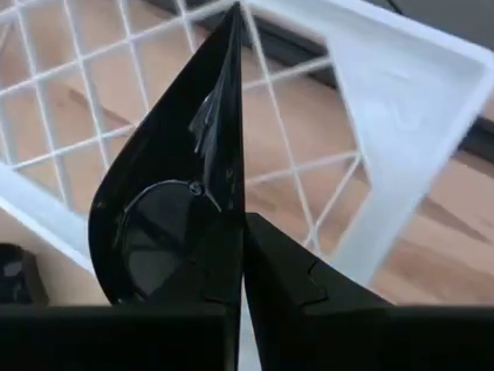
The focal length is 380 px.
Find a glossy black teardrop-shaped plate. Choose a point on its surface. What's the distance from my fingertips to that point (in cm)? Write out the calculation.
Where the fingertips would meet: at (242, 226), depth ~ 10.9 cm
Glossy black teardrop-shaped plate: at (172, 185), depth ~ 11.1 cm
Forward = object depth - fingertip depth = 11.1 - 10.9 = 0.2 cm
Right of the fingertips ~ -2.0 cm
Down from the fingertips ~ -1.2 cm
Total distance = sqrt(forward**2 + right**2 + down**2) = sqrt(0.2**2 + (-2.0)**2 + (-1.2)**2) = 2.3 cm
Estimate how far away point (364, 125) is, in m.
0.138
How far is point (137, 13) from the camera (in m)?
0.331
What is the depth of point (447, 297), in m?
0.269
